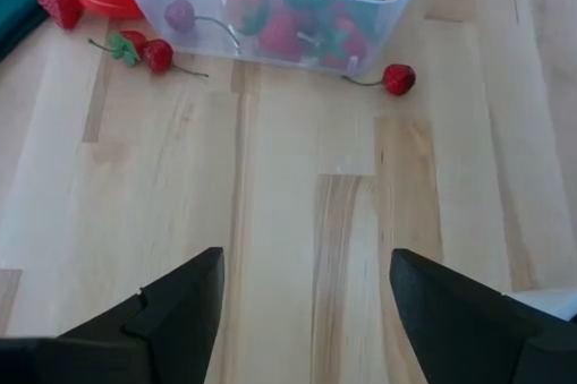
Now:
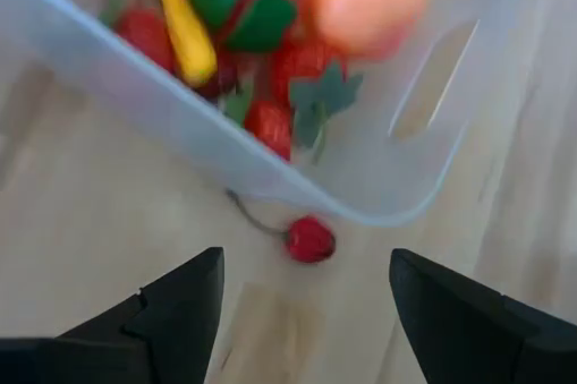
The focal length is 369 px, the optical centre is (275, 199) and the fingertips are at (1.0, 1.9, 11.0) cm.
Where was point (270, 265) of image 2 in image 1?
[381, 103]
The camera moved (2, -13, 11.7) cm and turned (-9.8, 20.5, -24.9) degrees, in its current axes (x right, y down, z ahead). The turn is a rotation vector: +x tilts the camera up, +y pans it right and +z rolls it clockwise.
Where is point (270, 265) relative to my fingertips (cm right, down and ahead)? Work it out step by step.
Match in image 1: (381, 103)
Lens distortion: small
Without the rotation = (381, 103) rotated by (9.8, -20.5, 24.9) degrees = (295, 67)
Parallax in y = 67 − 265 = -198 px
Pixels from centre = 67 − 199 = -132 px
Depth = (focal length × move down − pixels from centre × move ahead) ÷ parallax = (369 × (-13) − (-132) × 11.7) ÷ (-198) = (-4797 − (-1544.4)) ÷ (-198) = -3252.6 ÷ (-198) = 16.4 cm
Right of the camera = (x − centre x) × depth ÷ focal length = (270 − 275) × 16.4 ÷ 369 = -0.2 cm
Down from the camera = (y − centre y) × depth ÷ focal length = (265 − 199) × 16.4 ÷ 369 = 2.9 cm
Offset = (right, down, depth) − fingertips = (-0.2, 2.9, 16.4) − (1.0, 1.9, 11.0) = (-1.2, 1.0, 5.4) cm
Would the fingertips close on that exact spot? no
